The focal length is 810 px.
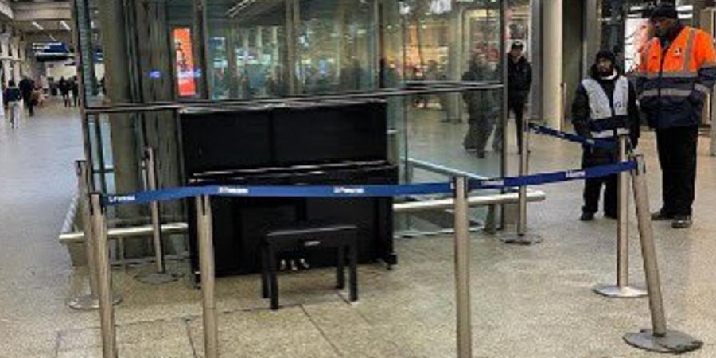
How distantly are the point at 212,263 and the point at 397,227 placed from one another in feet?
12.7

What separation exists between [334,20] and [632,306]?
399 cm

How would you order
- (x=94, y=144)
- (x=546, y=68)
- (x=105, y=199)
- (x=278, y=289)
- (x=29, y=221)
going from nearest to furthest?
(x=105, y=199) < (x=278, y=289) < (x=94, y=144) < (x=29, y=221) < (x=546, y=68)

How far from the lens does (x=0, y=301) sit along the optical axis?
5.92 metres

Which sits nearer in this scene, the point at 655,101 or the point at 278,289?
the point at 278,289

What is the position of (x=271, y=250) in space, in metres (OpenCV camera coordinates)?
(-0.57, 0.47, 5.32)

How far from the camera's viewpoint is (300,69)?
7587 millimetres

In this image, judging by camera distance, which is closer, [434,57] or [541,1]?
[434,57]

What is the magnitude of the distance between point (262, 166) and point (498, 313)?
2.26 metres

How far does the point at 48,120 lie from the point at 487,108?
88.1 feet

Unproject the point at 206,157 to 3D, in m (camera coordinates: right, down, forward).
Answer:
(-1.17, -0.17, 6.22)

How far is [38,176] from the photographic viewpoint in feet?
42.6

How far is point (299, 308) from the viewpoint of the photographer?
17.6 ft

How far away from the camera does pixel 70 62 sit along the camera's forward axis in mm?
61638

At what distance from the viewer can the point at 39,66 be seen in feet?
232

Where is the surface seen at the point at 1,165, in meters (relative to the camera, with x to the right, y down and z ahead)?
(-6.53, -0.24, 14.81)

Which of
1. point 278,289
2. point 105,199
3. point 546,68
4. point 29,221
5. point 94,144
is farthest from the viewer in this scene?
point 546,68

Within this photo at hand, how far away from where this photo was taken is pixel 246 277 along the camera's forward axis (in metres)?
6.25

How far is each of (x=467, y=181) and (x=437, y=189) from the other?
9.3 inches

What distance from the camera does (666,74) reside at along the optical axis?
24.0ft

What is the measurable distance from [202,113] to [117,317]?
1.69 meters

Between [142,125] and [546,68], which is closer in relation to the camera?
[142,125]

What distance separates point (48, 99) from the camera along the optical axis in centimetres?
5715
